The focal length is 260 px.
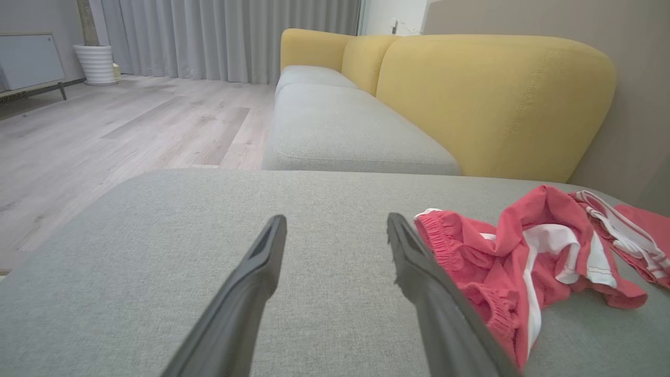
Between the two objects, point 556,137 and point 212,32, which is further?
point 212,32

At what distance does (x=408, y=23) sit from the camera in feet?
6.133

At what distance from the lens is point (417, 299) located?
0.260 ft

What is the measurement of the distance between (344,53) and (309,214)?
268.0 cm

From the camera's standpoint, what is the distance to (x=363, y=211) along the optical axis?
0.369 m

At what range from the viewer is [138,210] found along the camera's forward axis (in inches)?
13.24

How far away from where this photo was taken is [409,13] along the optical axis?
1855 millimetres

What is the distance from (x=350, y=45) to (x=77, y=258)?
256.4 centimetres

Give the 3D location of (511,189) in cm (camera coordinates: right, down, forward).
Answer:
(35.1, -1.9, 50.1)

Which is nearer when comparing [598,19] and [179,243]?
[179,243]

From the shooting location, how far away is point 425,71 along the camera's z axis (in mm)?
1032

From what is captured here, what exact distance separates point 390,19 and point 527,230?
2.498 m

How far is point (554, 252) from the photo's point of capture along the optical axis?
25.5 cm

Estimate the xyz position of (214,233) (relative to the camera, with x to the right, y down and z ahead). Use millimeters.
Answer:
(-143, 40, 303)

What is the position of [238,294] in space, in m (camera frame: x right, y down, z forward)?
(-0.026, 0.025, 0.068)

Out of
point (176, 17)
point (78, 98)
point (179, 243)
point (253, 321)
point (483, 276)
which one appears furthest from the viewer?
point (176, 17)

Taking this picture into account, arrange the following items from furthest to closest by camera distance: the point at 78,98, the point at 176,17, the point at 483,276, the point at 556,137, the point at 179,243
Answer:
1. the point at 176,17
2. the point at 78,98
3. the point at 556,137
4. the point at 179,243
5. the point at 483,276

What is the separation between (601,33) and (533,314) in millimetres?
930

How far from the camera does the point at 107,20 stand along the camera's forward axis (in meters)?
2.854

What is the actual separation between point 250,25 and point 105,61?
64.13 inches

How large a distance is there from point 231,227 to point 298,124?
534mm

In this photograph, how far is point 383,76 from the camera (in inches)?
57.83

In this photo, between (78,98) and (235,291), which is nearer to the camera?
(235,291)
